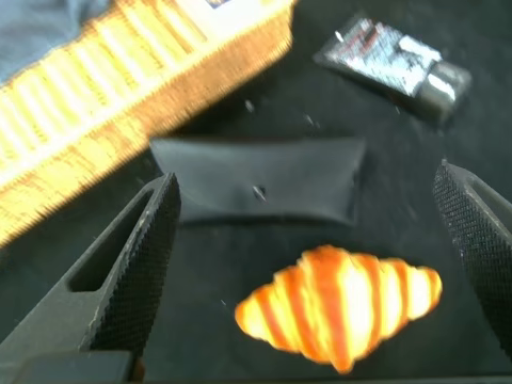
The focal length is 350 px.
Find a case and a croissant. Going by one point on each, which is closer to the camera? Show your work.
Case: at (259, 182), depth ≈ 26.4 cm
Croissant: at (339, 304), depth ≈ 22.9 cm
Depths: 22.9 < 26.4
Closer: croissant
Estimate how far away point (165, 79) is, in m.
0.247
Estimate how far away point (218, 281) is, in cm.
27.3
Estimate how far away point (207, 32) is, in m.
0.305
